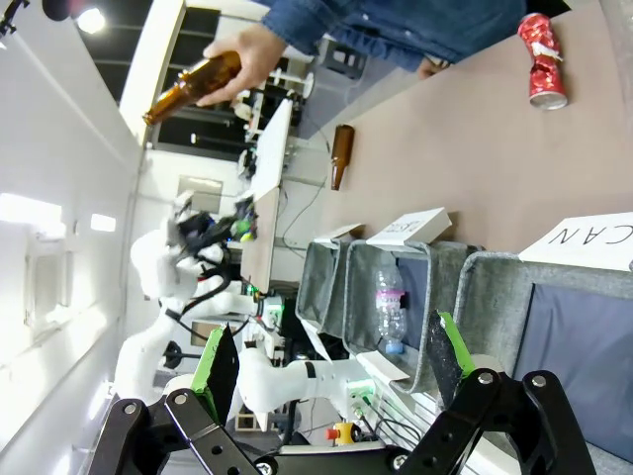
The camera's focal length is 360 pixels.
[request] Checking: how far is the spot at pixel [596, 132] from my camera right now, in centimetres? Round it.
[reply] 31
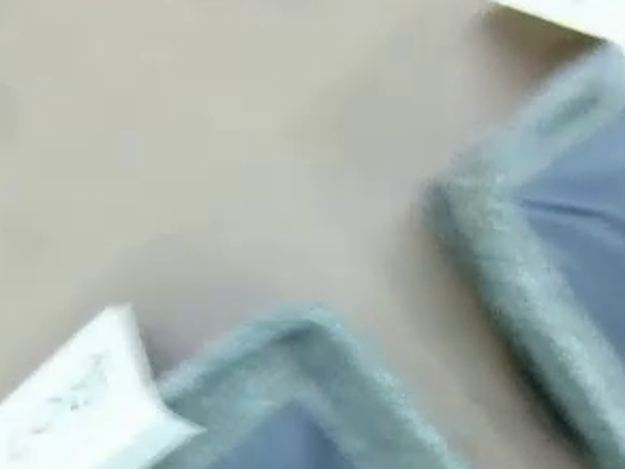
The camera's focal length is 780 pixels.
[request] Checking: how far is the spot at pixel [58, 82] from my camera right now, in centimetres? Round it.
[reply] 38
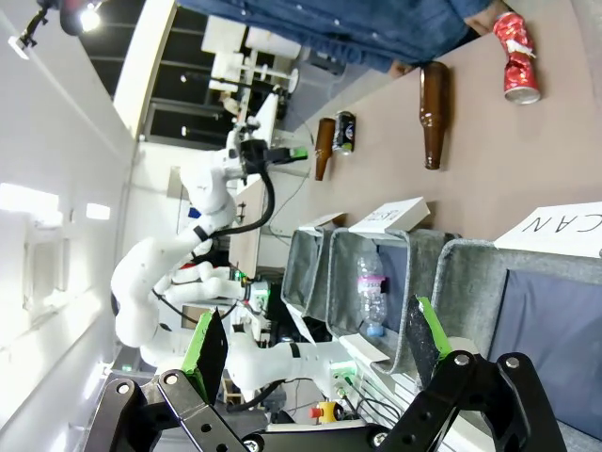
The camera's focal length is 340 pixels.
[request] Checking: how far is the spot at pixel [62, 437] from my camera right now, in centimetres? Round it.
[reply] 246
